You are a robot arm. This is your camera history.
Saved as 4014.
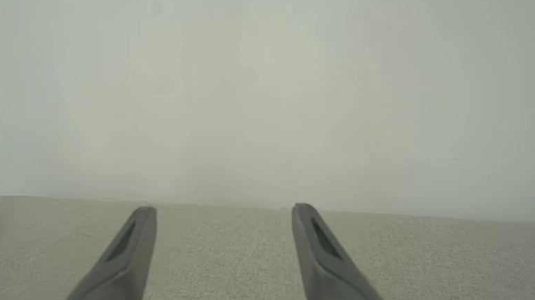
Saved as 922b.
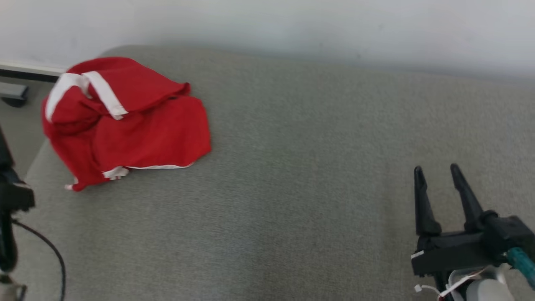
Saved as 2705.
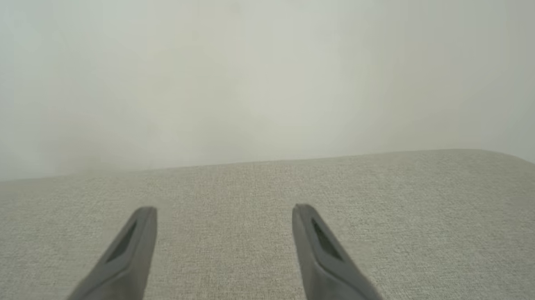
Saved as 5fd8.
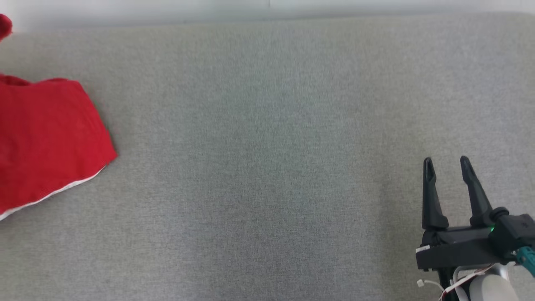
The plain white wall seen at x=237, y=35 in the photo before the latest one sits 499 mm from the camera.
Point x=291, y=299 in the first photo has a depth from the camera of 252 mm.
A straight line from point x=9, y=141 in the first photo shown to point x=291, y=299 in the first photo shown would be 676 mm long.
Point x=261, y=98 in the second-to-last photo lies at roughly 530 mm from the camera.
